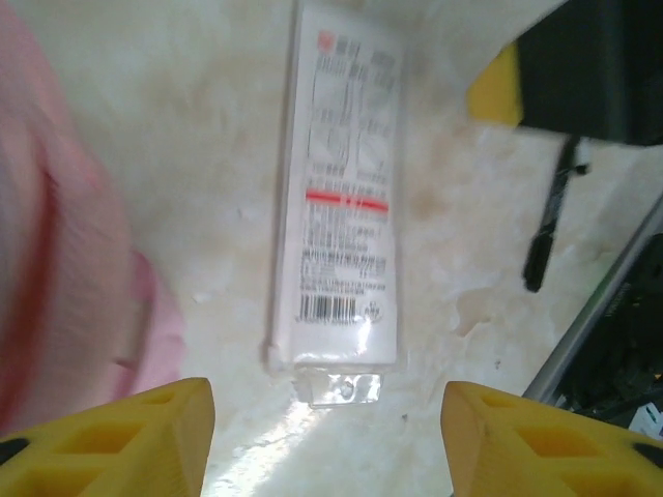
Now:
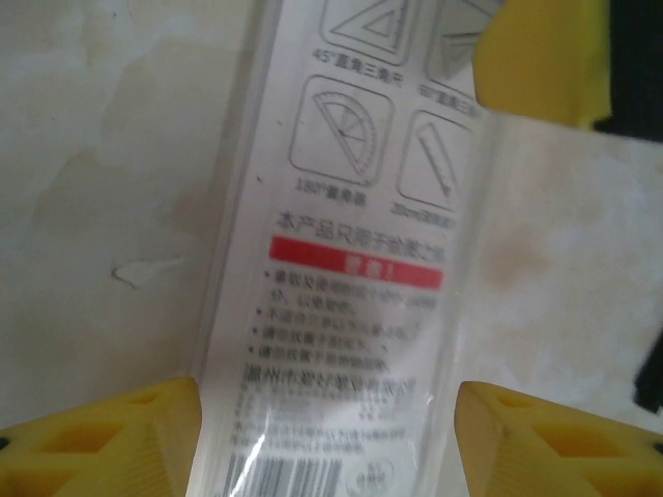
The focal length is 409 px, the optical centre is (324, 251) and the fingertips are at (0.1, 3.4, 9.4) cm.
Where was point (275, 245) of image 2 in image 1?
[307, 194]
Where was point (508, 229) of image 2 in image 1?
[418, 184]
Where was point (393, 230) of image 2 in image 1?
[359, 185]
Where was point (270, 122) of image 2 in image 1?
[298, 144]
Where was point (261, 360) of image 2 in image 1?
[309, 246]
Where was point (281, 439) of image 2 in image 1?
[324, 286]
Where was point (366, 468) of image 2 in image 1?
[368, 304]
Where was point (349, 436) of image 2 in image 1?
[357, 285]
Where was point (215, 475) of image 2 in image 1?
[295, 305]
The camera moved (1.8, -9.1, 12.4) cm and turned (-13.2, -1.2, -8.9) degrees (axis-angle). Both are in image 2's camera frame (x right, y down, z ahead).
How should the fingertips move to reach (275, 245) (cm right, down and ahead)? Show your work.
Match in image 1: (307, 194)
Lens distortion: small
Without the rotation = (307, 194) rotated by (13.2, 1.2, 8.9) degrees = (332, 92)
Shift in y = 92 - 245 = -153 px
Pixels from centre = 92 - 251 = -159 px
Depth = (focal length · move down - pixels from centre · move ahead) / shift = (409 · (-9.1) - (-159) · 12.4) / (-153) = (-3721.9 - (-1971.6)) / (-153) = -1750.3 / (-153) = 11.4 cm
Right of the camera = (x - centre x) · depth / focal length = (275 - 324) · 11.4 / 409 = -1.4 cm
Down from the camera = (y - centre y) · depth / focal length = (245 - 251) · 11.4 / 409 = -0.2 cm
From the fingertips = (right, down, depth) - fingertips = (-1.4, -0.2, 11.4) - (0.1, 3.4, 9.4) = (-1.5, -3.6, 2.0) cm
Would the fingertips close on that exact spot? no
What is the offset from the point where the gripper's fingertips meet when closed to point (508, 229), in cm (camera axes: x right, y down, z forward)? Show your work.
Match in image 1: (418, 184)
Lens distortion: small
Without the rotation = (418, 184) rotated by (13.2, 1.2, 8.9) degrees = (451, 99)
Shift in y = 99 - 229 = -130 px
Pixels from centre = 99 - 251 = -152 px
Depth = (focal length · move down - pixels from centre · move ahead) / shift = (409 · (-9.1) - (-152) · 12.4) / (-130) = (-3721.9 - (-1884.8)) / (-130) = -1837.1 / (-130) = 14.1 cm
Right of the camera = (x - centre x) · depth / focal length = (508 - 324) · 14.1 / 409 = 6.3 cm
Down from the camera = (y - centre y) · depth / focal length = (229 - 251) · 14.1 / 409 = -0.8 cm
From the fingertips = (right, down, depth) - fingertips = (6.3, -0.8, 14.1) - (0.1, 3.4, 9.4) = (6.2, -4.2, 4.7) cm
Would the fingertips close on that exact spot? no
